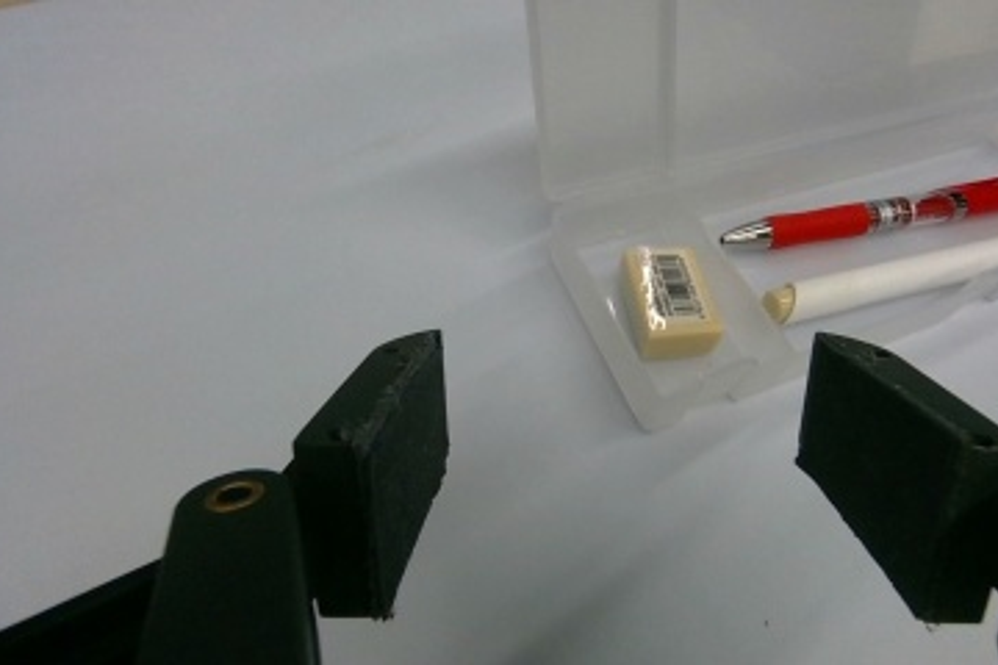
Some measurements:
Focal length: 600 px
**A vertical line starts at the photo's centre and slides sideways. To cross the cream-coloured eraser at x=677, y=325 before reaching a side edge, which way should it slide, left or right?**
Right

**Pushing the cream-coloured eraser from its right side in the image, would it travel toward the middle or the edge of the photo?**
The middle

